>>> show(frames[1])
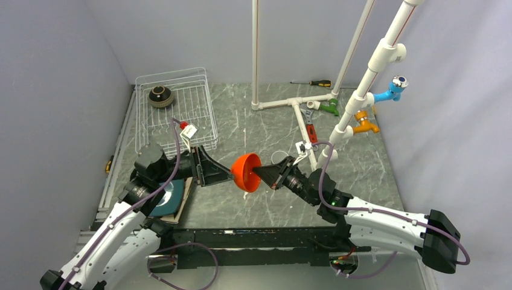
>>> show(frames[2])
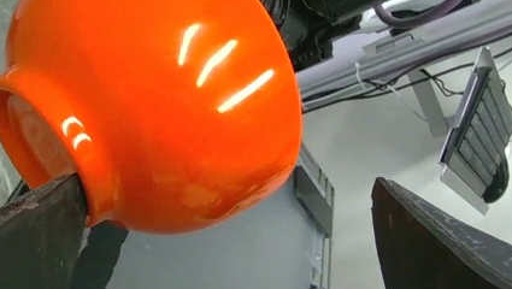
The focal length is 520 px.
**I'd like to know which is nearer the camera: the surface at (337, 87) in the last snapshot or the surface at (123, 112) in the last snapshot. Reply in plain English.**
the surface at (123, 112) in the last snapshot

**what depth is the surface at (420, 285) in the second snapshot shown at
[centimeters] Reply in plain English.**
10.8 centimetres or so.

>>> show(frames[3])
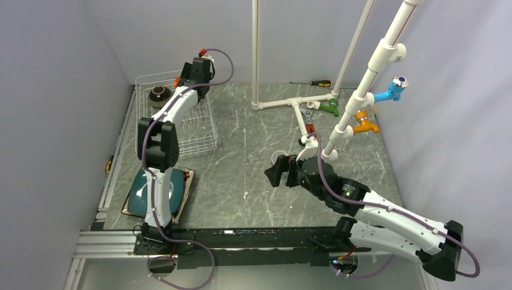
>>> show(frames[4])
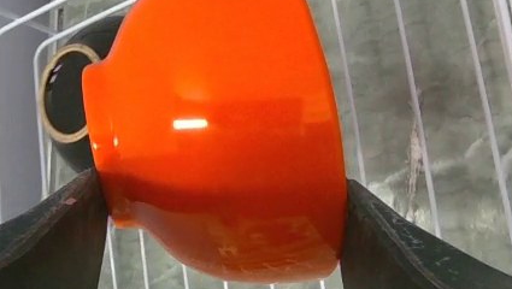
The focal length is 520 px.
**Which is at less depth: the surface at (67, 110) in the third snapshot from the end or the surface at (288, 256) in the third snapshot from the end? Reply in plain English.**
the surface at (67, 110) in the third snapshot from the end

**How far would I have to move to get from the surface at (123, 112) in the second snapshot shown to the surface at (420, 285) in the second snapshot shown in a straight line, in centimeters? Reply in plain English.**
Roughly 8.4 centimetres in a straight line.

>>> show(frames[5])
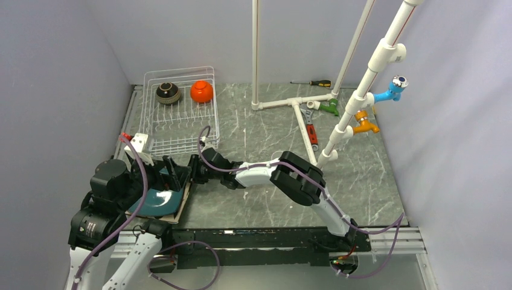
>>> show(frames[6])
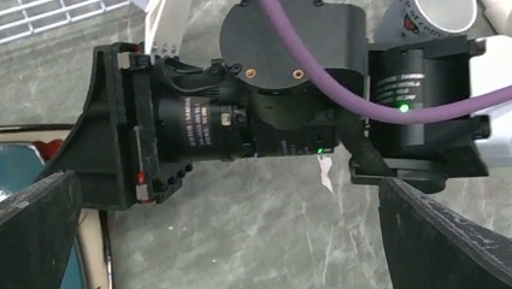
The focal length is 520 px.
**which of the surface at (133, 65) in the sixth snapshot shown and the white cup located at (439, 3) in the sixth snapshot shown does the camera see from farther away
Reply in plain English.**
The white cup located at (439, 3) in the sixth snapshot shown is deeper.

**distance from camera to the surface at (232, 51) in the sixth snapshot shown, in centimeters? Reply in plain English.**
I'd estimate 24.2 centimetres.

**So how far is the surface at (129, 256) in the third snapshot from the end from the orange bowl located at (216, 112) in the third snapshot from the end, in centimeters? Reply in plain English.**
I get 27.5 centimetres.

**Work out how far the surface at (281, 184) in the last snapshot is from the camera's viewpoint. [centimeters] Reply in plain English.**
Roughly 46.6 centimetres.

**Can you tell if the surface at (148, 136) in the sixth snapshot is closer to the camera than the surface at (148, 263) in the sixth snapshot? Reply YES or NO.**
YES.

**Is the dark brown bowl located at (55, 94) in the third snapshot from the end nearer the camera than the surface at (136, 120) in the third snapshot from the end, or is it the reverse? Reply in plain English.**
The surface at (136, 120) in the third snapshot from the end, it seems.

